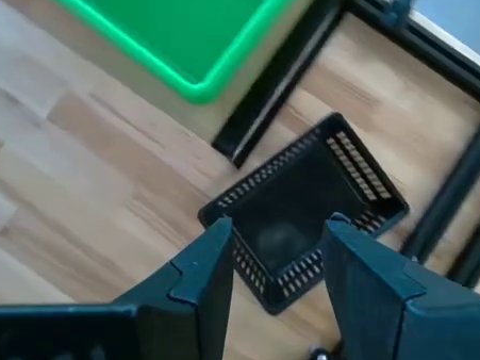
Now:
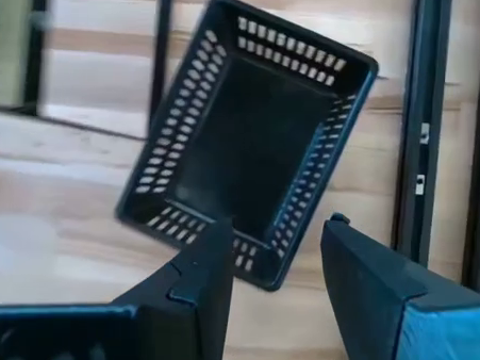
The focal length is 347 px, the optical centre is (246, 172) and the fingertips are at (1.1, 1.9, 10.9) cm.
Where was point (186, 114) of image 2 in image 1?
[272, 168]
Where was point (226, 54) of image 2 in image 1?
[315, 141]
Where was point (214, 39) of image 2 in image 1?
[317, 132]
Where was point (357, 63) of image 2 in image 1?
[397, 202]
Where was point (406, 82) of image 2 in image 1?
[418, 222]
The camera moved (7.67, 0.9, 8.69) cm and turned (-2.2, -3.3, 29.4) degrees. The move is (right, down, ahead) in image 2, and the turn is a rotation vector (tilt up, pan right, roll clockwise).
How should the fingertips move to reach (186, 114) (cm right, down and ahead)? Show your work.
In image 1: (272, 168)
Lens distortion: small
With the camera's turn undone = (272, 168) rotated by (2.2, 3.3, -29.4) degrees = (283, 138)
Shift in x = 283 − 186 = 97 px
Pixels from centre = 283 − 246 = 37 px
Depth = (focal length × move right − pixels from centre × move ahead) ÷ shift = (347 × 7.67 − 37 × 8.69) ÷ 97 = (2661.49 − 321.53) ÷ 97 = 2339.96 ÷ 97 = 24.1 cm
Right of the camera = (x − centre x) × depth ÷ focal length = (186 − 246) × 24.1 ÷ 347 = -4.2 cm
Down from the camera = (y − centre y) × depth ÷ focal length = (114 − 172) × 24.1 ÷ 347 = -4.0 cm
From the fingertips = (right, down, depth) − fingertips = (-4.2, -4.0, 24.1) − (1.1, 1.9, 10.9) = (-5.3, -5.9, 13.2) cm
Between the fingers? no
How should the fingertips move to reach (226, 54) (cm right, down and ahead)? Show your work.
In image 1: (315, 141)
Lens distortion: small
With the camera's turn undone = (315, 141) rotated by (2.2, 3.3, -29.4) degrees = (308, 92)
Shift in x = 308 − 226 = 82 px
Pixels from centre = 308 − 246 = 62 px
Depth = (focal length × move right − pixels from centre × move ahead) ÷ shift = (347 × 7.67 − 62 × 8.69) ÷ 82 = (2661.49 − 538.78) ÷ 82 = 2122.71 ÷ 82 = 25.9 cm
Right of the camera = (x − centre x) × depth ÷ focal length = (226 − 246) × 25.9 ÷ 347 = -1.5 cm
Down from the camera = (y − centre y) × depth ÷ focal length = (54 − 172) × 25.9 ÷ 347 = -8.8 cm
From the fingertips = (right, down, depth) − fingertips = (-1.5, -8.8, 25.9) − (1.1, 1.9, 10.9) = (-2.6, -10.7, 15.0) cm
Between the fingers? no
